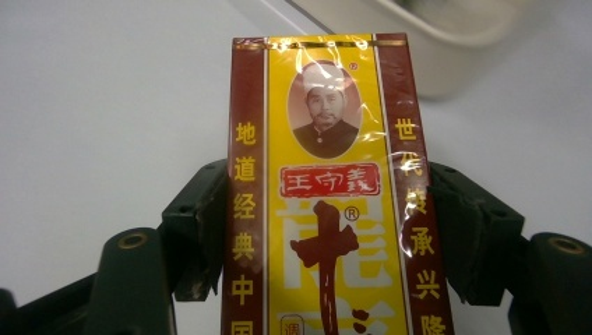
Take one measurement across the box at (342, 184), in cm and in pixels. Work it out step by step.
True size ≈ 5.1 cm
Edge pixels: (231, 184), (427, 184)
Size in the image = 427 - 231 = 196 px
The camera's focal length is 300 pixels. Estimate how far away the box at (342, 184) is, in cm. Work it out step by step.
Distance = focal length · true size / size in the image = 300 · 5.1 / 196 = 7.8 cm
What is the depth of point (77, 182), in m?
0.164
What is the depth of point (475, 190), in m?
0.074
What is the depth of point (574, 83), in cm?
17.4
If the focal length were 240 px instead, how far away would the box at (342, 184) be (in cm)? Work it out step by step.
Distance = focal length · true size / size in the image = 240 · 5.1 / 196 = 6.2 cm
